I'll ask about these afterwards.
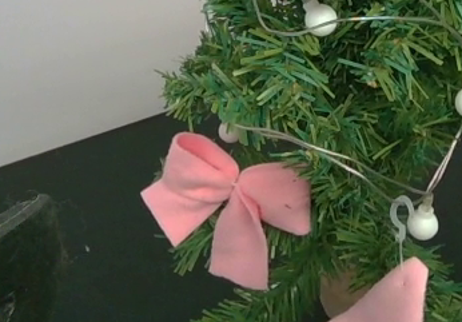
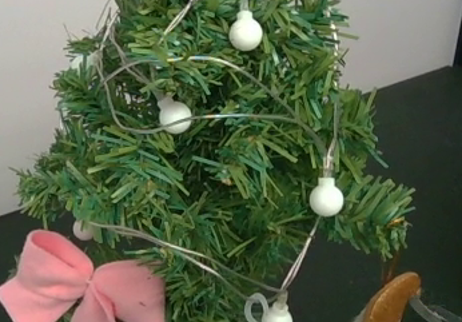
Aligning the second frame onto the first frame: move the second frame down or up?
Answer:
up
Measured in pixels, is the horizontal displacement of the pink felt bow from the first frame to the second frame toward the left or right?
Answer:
left
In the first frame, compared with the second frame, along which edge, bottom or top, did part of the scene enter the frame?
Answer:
bottom
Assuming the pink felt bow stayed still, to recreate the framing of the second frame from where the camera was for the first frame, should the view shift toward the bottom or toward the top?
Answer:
toward the top
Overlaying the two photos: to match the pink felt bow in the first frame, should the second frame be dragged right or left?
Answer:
right
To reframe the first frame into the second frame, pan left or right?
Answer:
right
